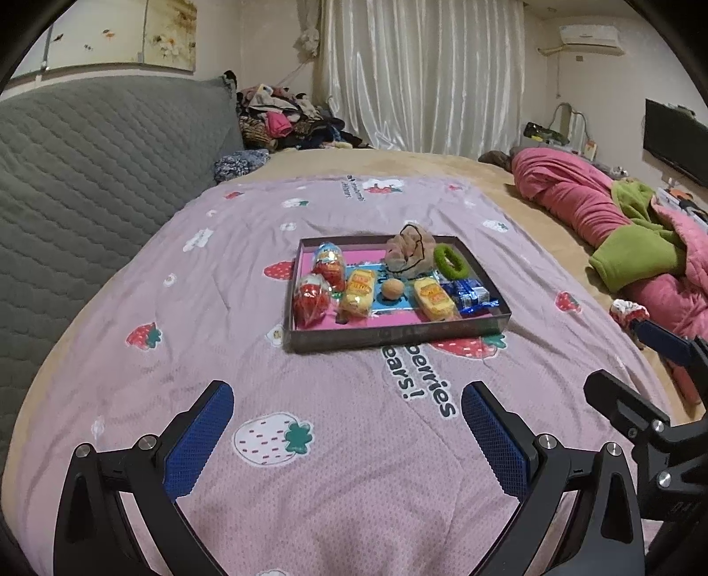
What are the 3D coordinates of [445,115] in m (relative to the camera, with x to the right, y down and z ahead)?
(0.954, -1.875, 2.137)

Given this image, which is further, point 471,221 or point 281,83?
point 281,83

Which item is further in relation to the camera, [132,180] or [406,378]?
[132,180]

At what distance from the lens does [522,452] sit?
2.43 inches

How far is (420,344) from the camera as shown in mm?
348

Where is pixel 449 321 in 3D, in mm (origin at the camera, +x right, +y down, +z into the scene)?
(127, 22, 332)

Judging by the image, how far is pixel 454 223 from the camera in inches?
23.29

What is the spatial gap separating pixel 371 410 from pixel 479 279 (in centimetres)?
29.6

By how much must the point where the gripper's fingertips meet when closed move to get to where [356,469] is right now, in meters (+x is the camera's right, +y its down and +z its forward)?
(0.007, 0.115, 0.085)

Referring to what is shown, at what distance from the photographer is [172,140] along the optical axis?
72.4cm

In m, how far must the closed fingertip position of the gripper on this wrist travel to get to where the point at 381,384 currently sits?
0.179

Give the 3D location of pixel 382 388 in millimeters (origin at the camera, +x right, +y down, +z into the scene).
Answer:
(37, 94, 294)

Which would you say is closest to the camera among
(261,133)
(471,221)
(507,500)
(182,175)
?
(507,500)

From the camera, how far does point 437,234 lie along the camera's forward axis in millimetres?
552

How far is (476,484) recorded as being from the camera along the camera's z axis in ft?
0.624

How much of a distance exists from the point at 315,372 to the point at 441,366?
15.1 cm

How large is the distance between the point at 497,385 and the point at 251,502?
286mm

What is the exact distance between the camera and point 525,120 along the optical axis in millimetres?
2135

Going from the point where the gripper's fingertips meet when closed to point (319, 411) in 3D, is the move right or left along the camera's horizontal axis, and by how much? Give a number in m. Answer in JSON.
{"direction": "left", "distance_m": 0.031}

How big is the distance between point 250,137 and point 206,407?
181.3 centimetres

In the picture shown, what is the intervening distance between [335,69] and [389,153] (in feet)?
4.584

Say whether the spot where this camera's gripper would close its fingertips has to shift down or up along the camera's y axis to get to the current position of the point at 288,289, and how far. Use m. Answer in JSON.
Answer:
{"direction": "up", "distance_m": 0.057}

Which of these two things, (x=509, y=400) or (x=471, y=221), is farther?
(x=471, y=221)

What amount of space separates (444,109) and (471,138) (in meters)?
0.452

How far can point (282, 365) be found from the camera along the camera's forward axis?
0.315 m

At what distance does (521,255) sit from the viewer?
0.516m

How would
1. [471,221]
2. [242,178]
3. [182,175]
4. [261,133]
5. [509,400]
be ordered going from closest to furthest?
[509,400], [471,221], [182,175], [242,178], [261,133]
